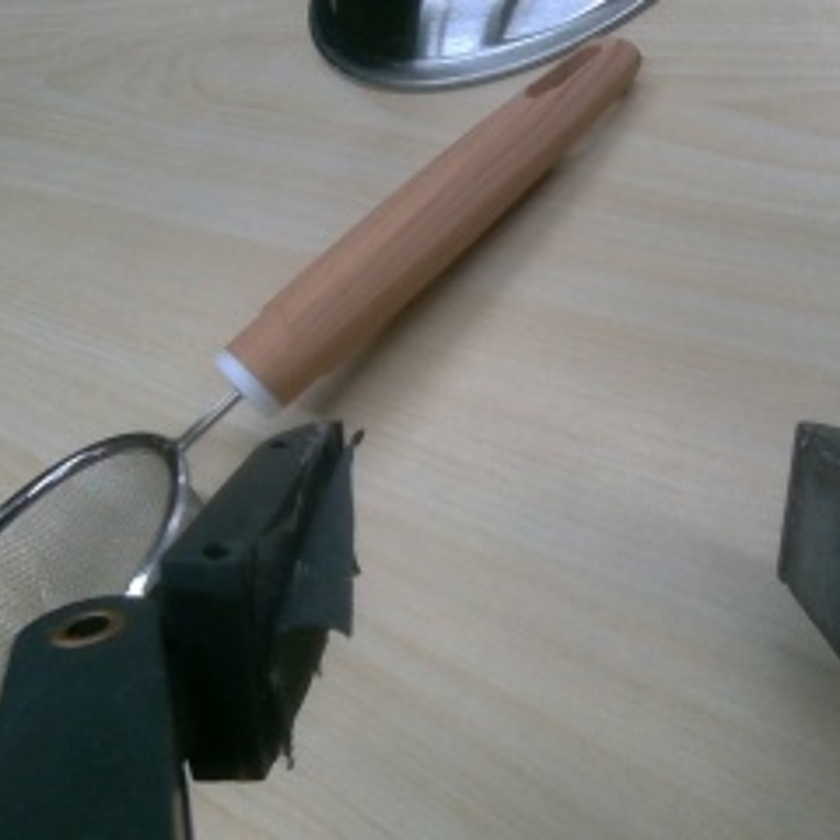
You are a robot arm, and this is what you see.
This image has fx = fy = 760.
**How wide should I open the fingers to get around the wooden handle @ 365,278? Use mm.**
20 mm wide.

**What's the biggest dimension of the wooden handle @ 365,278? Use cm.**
Around 11.8 cm long.

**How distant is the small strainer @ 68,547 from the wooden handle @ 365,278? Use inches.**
The distance is about 3.8 in.

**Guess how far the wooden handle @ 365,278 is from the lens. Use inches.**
6.2 in or so.

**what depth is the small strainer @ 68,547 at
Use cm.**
Close to 17.8 cm.

